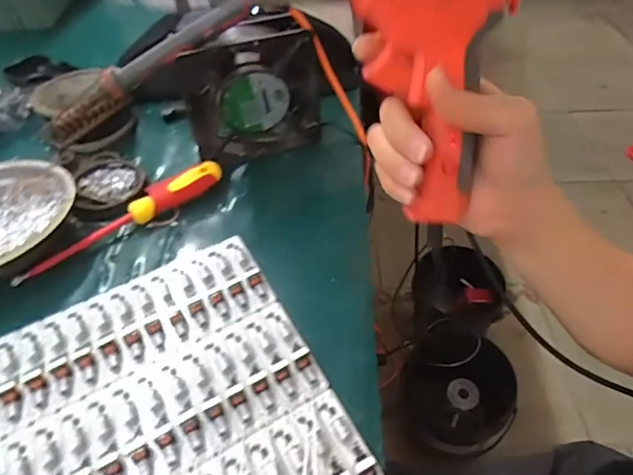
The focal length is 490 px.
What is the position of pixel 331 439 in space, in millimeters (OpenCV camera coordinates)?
(10, 116, 299)

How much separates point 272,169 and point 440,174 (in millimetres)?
240

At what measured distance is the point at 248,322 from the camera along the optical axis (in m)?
0.356

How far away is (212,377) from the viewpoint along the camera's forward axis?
33.1 centimetres

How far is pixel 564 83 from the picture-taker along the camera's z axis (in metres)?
1.517

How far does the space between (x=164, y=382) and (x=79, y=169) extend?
24.5cm

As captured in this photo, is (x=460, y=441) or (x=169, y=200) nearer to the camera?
(x=169, y=200)

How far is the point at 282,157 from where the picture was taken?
1.571 feet

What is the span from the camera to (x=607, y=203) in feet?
4.350

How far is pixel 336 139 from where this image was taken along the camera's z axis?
1.600 feet

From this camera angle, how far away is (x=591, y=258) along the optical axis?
334 millimetres

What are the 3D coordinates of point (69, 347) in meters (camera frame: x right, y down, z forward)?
(-0.165, 0.072, 0.351)

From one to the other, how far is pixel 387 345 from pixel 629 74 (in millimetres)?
1215

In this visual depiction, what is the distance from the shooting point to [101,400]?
327 mm

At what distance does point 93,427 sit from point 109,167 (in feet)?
0.816

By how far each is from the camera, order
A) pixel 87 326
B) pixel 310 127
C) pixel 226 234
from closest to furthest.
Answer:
pixel 87 326, pixel 226 234, pixel 310 127

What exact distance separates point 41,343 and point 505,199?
315 millimetres

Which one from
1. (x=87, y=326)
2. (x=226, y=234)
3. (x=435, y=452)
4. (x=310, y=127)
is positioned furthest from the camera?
(x=435, y=452)

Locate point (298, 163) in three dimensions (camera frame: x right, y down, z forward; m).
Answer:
(-0.016, -0.073, 0.473)

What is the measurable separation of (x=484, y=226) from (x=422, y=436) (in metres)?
0.774

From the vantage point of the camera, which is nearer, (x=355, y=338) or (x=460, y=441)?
(x=355, y=338)

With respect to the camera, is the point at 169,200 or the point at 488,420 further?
the point at 488,420

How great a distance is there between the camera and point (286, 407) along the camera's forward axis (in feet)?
1.032
